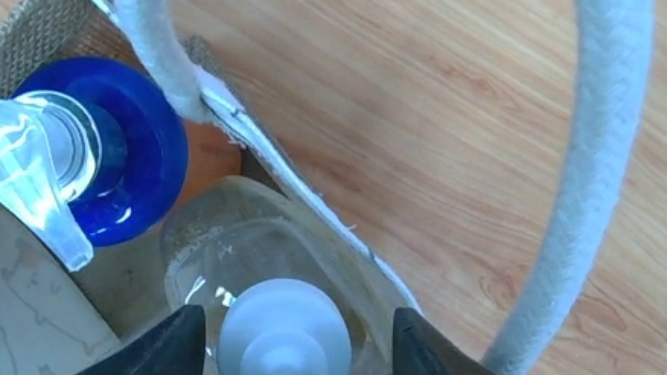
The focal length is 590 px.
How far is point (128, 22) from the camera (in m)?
0.113
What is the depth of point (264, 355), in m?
0.122
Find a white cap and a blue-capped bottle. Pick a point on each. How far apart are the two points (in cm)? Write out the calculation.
White cap: at (285, 340), depth ≈ 12.2 cm
Blue-capped bottle: at (81, 156), depth ≈ 14.0 cm
Difference in the image plane ≈ 6.4 cm
Depth difference = 14.0 - 12.2 = 1.8 cm
Distance = √(difference in the image plane² + depth difference²) = √(6.4² + 1.8²) = 6.6 cm
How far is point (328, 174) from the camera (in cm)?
30.5
